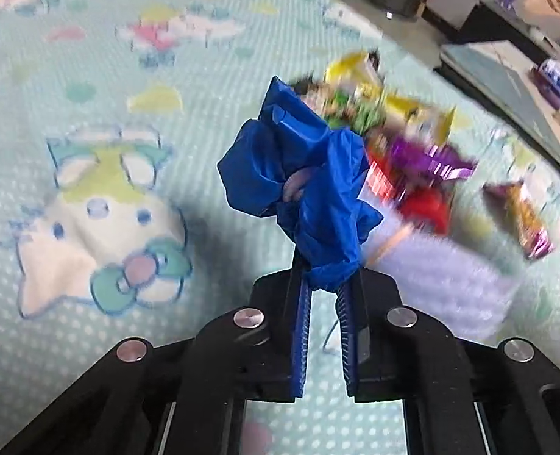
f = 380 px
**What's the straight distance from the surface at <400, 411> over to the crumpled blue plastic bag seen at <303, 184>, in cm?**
Roughly 12.9cm.

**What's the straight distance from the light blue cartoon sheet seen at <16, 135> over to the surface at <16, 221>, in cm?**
Roughly 6.1cm.

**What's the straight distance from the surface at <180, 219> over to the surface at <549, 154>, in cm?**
Roughly 87.8cm.

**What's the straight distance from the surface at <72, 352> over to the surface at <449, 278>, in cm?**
Roughly 17.2cm.

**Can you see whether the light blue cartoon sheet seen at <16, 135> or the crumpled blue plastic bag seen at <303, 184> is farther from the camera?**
The light blue cartoon sheet is the more distant one.

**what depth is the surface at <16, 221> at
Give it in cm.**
Roughly 15.9cm.

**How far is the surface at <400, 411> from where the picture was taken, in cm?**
16.0cm.

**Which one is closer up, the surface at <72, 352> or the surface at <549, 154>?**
Closer: the surface at <72, 352>

